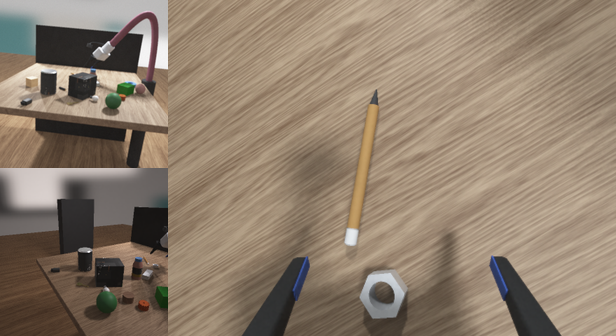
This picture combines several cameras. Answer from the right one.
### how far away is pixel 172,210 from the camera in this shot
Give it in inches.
9.0

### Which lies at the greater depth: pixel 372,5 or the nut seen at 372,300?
pixel 372,5

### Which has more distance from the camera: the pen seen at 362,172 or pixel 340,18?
pixel 340,18

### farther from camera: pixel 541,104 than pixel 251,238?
No

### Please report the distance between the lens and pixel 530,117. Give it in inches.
7.1

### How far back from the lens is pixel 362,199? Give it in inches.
7.4

